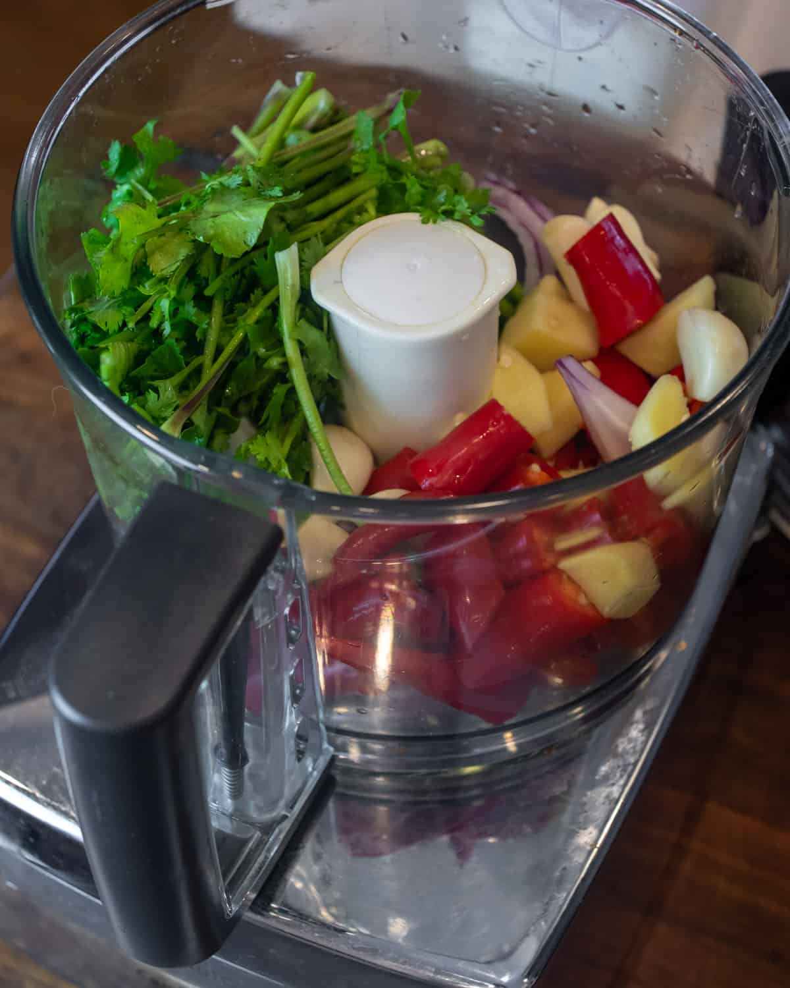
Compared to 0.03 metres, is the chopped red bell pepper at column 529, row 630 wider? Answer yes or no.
no
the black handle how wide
Around 0.035 metres across.
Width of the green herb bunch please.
Somewhere near 0.083 metres.
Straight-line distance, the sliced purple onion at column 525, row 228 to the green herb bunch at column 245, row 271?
Straight line: 0.110 metres.
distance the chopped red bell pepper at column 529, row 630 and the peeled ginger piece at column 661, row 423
They're about 0.070 metres apart.
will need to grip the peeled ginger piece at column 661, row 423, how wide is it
About 0.019 metres, judging by the image.
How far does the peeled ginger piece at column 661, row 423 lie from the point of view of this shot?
Roughly 0.450 metres.
